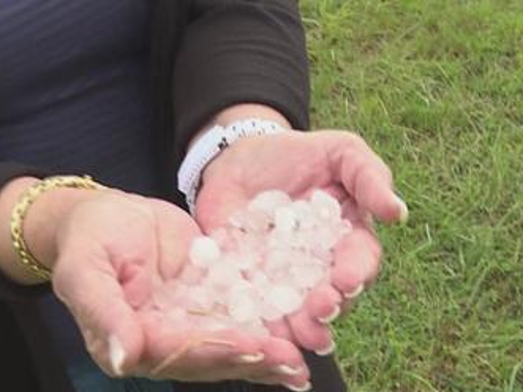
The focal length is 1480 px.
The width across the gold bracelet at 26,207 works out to 5.8 cm.
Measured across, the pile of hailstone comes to 7.4 cm.
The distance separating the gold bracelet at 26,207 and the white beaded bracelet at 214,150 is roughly 15.5 cm.
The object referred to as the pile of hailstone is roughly 13.6 cm long.
